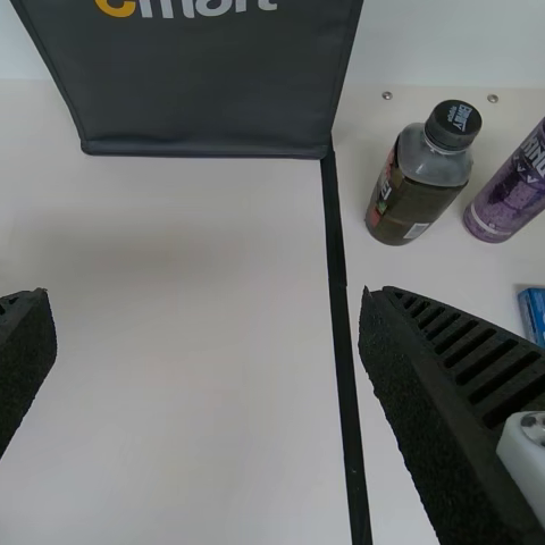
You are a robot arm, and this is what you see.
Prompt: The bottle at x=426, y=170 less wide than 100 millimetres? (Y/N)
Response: Y

